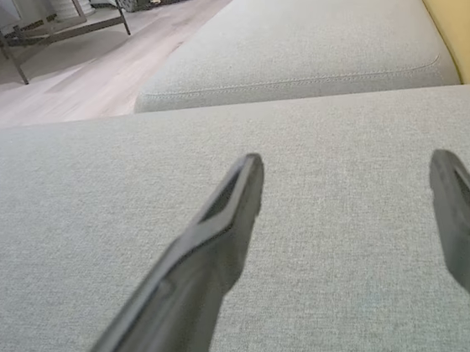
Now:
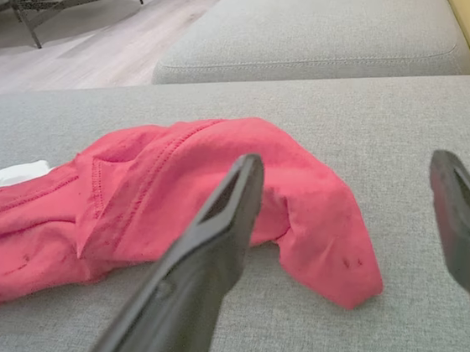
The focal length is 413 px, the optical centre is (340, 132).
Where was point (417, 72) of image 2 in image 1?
[401, 86]
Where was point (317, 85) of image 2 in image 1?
[298, 104]
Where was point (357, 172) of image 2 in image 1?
[338, 191]
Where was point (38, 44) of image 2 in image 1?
[25, 80]
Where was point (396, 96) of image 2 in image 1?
[377, 111]
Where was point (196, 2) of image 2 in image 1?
[183, 29]
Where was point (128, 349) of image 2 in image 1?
on the gripper
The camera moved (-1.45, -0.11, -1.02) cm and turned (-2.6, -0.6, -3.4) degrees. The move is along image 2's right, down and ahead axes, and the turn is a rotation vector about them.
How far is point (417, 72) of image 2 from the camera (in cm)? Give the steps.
Same point in image 1: (401, 86)
Lens distortion: small
Without the rotation = (401, 86) rotated by (2.6, 0.6, 3.4) degrees = (409, 71)
Disparity in x = 409 - 417 = -8 px, too small to triangulate
Depth ≈ 65.5 cm
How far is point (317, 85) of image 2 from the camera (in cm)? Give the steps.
Same point in image 1: (298, 104)
Lens distortion: small
Without the rotation = (298, 104) rotated by (2.6, 0.6, 3.4) degrees = (304, 83)
Disparity in x = 304 - 317 = -13 px
Pixels from centre = 304 - 340 = -36 px
Depth = (focal length · move right - pixels from centre · move ahead) / disparity = (413 · (-1.45) - (-36) · (-1.02)) / (-13) = (-598.85 - 36.72) / (-13) = -635.57 / (-13) = 48.9 cm
